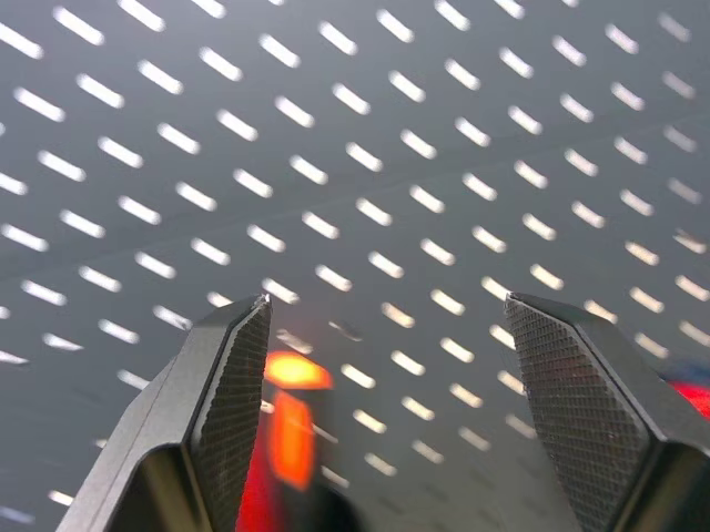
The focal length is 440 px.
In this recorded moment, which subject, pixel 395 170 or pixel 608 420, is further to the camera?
pixel 395 170

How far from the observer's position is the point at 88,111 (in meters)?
0.166

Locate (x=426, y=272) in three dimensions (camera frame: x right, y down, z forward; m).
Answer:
(0.031, 0.002, 0.187)

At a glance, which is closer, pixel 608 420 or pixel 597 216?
pixel 608 420

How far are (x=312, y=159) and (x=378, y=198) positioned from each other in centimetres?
3.2

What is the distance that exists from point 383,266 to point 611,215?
0.105 metres

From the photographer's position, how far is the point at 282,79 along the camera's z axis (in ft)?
0.563

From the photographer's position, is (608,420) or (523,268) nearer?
(608,420)

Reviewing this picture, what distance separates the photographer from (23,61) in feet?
0.531

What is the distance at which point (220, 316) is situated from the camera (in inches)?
3.40

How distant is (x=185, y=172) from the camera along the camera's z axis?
0.568 feet

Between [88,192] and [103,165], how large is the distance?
0.040ft

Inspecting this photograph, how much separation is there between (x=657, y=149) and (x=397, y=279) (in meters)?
0.130

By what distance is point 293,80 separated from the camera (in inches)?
6.77

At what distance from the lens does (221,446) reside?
2.70 inches

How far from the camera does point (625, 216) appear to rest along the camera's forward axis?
0.636ft

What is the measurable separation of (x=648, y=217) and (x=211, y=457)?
208 mm

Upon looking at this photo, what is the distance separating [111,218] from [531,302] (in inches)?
6.22

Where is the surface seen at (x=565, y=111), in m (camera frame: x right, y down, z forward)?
(0.090, -0.066, 0.184)

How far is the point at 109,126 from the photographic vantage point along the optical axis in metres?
0.168

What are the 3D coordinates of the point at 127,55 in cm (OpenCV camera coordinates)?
(-8.6, -8.0, 16.5)
